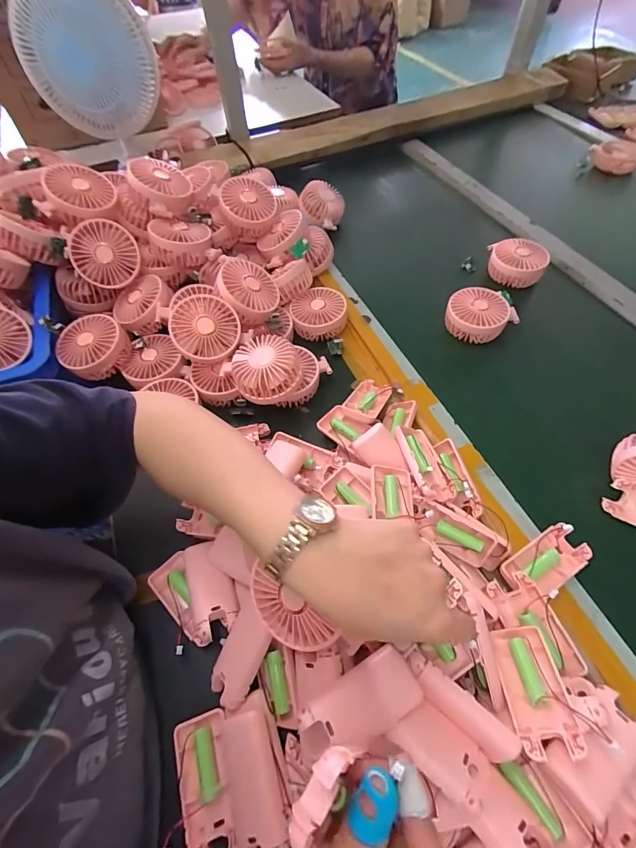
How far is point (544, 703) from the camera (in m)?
0.30
